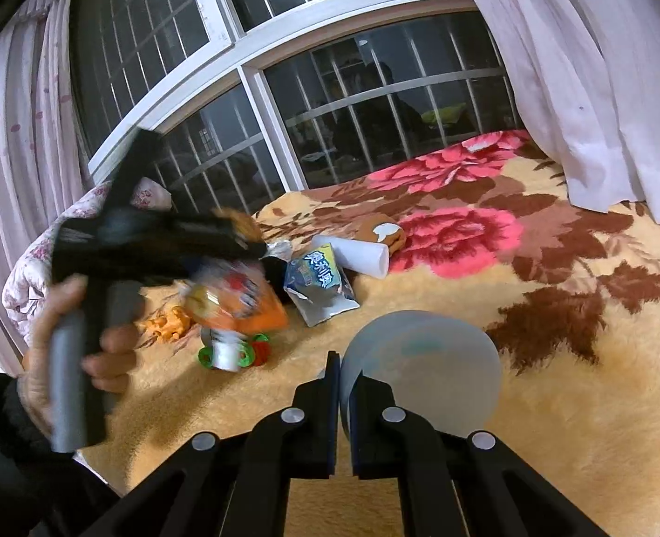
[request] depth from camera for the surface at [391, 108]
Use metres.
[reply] It's roughly 0.667 metres from the lens.
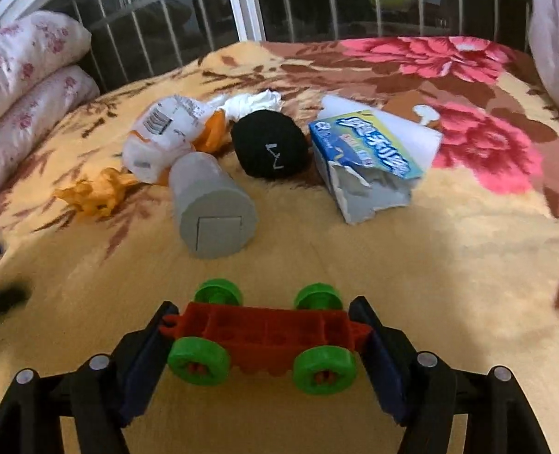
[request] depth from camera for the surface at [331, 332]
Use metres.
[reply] It's roughly 0.089 metres from the lens.
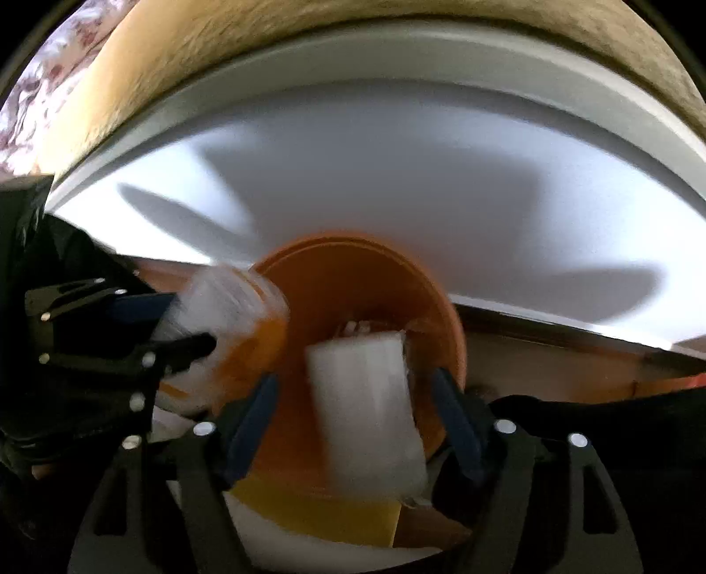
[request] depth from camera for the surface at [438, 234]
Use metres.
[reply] It's roughly 0.224 metres from the lens.
